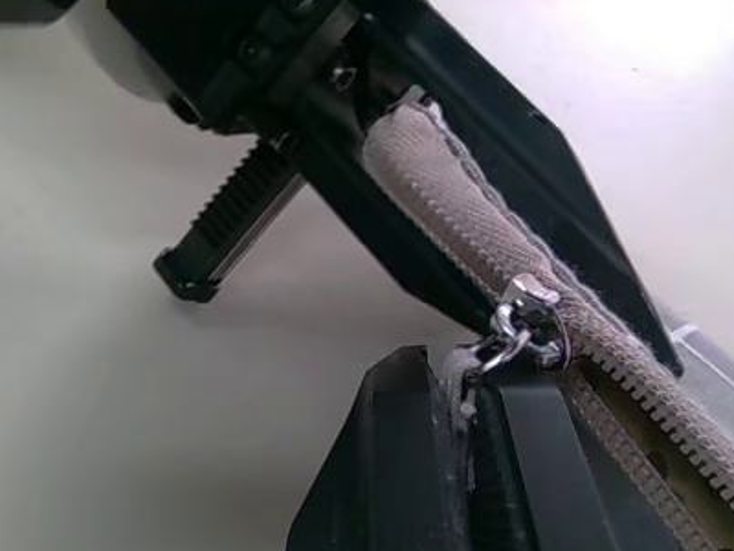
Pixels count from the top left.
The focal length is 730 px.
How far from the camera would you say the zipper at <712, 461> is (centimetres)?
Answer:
About 8.1 centimetres
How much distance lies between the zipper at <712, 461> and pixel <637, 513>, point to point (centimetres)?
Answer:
About 2.4 centimetres
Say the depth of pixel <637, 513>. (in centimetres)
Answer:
About 6.2 centimetres
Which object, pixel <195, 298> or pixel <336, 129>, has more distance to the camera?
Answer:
Pixel <195, 298>
